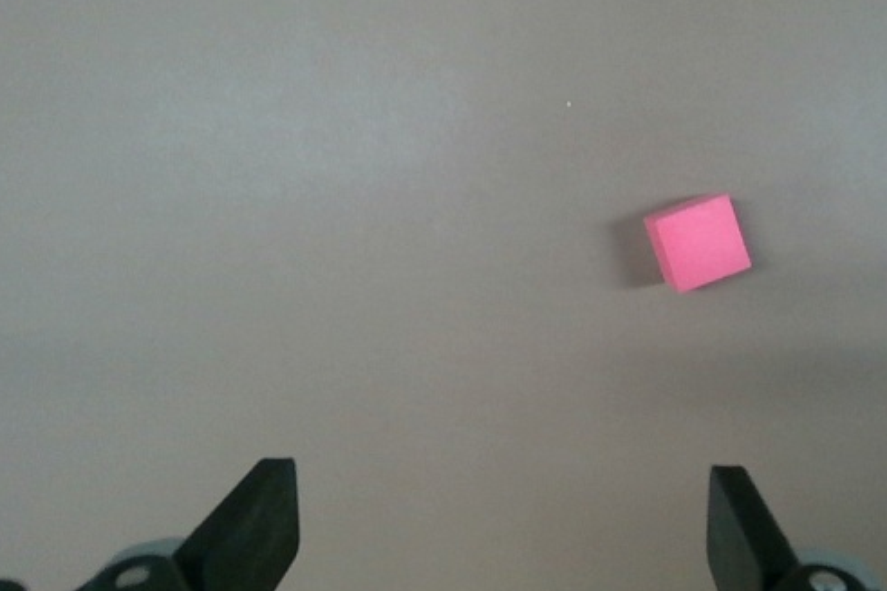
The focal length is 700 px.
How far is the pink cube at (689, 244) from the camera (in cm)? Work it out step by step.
True size ≈ 6.4 cm
Opposite edges: (658, 256), (738, 228)
Size in pixels = √((738 - 658)² + (256 - 228)²) = 85 px
Depth = focal length × true size / size in pixels = 700 × 6.4 / 85 = 52.7 cm
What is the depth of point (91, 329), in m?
0.599
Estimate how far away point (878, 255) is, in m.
0.593
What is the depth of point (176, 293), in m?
0.597
